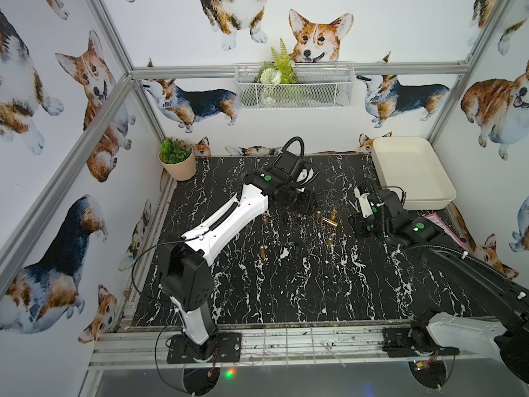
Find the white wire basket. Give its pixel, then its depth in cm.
(268, 85), 85.9 cm
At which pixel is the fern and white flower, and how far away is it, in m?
(277, 75), 0.829 m
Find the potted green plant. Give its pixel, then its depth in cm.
(178, 156), 105.1 cm
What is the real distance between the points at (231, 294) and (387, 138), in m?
0.913
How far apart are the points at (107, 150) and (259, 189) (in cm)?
56.8
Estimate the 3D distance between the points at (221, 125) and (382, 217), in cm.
79.8
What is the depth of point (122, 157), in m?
0.866
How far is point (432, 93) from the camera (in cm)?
105.0
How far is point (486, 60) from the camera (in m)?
0.899
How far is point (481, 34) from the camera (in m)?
0.871
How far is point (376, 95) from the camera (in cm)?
105.4
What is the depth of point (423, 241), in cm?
53.7
